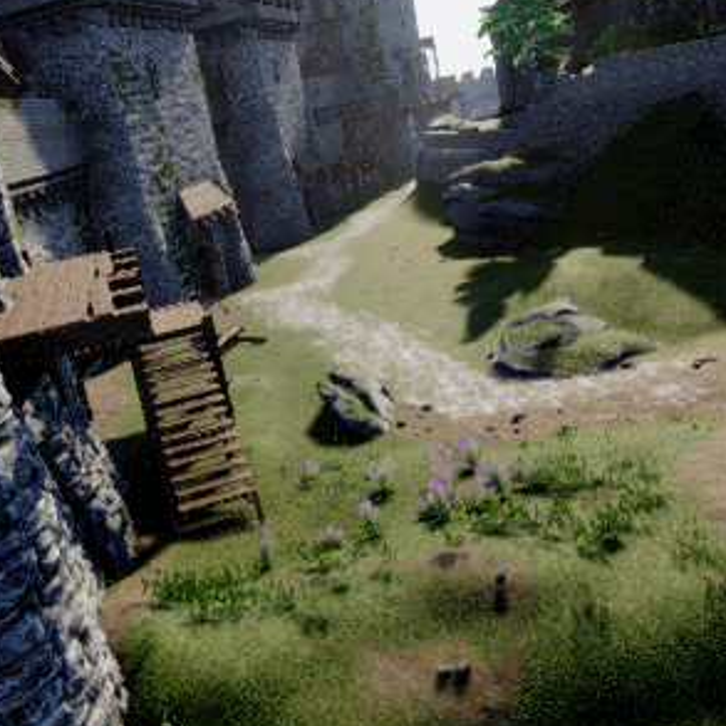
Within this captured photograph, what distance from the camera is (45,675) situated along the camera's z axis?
8683 mm

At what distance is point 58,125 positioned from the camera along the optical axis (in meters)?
27.6

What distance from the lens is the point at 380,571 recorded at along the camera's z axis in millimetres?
12753

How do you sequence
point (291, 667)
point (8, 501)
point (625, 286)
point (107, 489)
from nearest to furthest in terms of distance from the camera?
point (8, 501), point (291, 667), point (107, 489), point (625, 286)

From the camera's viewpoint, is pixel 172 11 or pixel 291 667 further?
pixel 172 11

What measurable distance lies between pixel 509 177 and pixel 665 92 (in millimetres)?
8634

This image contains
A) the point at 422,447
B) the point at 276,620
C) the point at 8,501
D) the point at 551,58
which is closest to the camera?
the point at 8,501

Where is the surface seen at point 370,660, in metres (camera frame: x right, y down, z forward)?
(0.02, 3.92, 11.19)

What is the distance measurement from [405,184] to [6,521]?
6105cm

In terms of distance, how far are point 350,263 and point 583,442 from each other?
996 inches

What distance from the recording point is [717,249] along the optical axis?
88.4 ft

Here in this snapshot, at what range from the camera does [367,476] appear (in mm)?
17497

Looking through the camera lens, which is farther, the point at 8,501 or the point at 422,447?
the point at 422,447

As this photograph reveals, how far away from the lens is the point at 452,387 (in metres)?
23.0

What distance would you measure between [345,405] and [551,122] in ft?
82.0

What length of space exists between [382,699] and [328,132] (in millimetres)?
60930

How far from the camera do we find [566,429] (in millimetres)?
19013

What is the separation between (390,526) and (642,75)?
2574cm

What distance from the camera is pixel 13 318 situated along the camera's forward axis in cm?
1011

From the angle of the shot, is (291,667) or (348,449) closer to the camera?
(291,667)

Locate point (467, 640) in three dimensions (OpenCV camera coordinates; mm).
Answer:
(1309, 3662, 11390)

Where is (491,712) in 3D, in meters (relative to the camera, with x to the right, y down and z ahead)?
(1.51, 4.26, 10.64)

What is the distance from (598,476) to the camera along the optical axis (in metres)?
15.0
